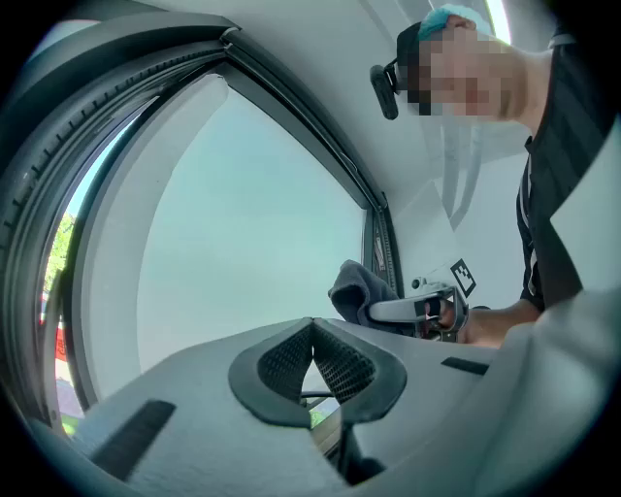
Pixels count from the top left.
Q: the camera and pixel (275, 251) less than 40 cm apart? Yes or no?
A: yes
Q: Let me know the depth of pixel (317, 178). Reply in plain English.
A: The range from the camera to pixel (317, 178) is 45.6 cm.
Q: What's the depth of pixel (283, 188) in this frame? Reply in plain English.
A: In this image, the depth of pixel (283, 188) is roughly 34.8 cm.
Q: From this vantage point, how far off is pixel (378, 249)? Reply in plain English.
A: From where the picture was taken, pixel (378, 249) is about 66.5 cm away.
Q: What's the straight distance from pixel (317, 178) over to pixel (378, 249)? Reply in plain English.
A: distance from pixel (317, 178) to pixel (378, 249) is roughly 44.0 cm
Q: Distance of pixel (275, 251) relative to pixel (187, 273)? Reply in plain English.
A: Pixel (275, 251) lies at a distance from pixel (187, 273) of about 17.5 cm.
